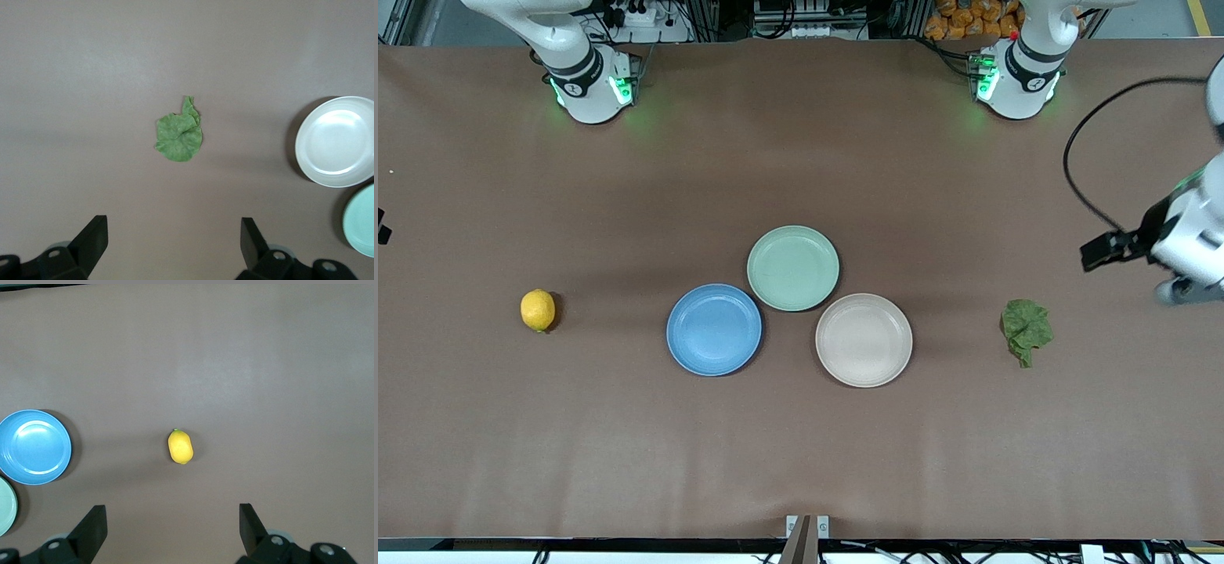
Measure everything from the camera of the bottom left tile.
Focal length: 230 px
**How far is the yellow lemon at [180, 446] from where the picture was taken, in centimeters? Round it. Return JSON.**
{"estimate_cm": 55}

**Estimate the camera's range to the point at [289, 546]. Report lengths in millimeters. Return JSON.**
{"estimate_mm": 101}

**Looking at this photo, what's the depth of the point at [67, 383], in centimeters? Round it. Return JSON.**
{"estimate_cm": 59}

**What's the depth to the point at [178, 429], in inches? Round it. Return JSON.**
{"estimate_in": 24}

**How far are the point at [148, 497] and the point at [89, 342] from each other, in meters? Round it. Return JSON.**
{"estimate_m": 0.44}

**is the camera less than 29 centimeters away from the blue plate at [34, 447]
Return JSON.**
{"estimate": false}

